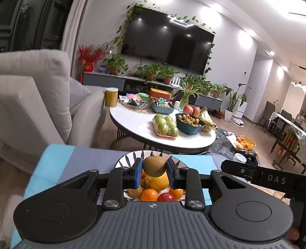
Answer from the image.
Going straight from the lemon near <157, 182> to the beige sofa near <38, 107> covers 38.5cm.
Going straight from the brown kiwi near <154, 166> to the red fruit near <166, 197> covers 13.5cm.
Going straight from the white round table near <137, 126> to point <129, 119> covers 8.2cm.
Going straight from point <209, 102> to point <176, 47> covers 127.7cm.
Going straight from point <109, 75> to point <62, 173> covers 208.8cm.
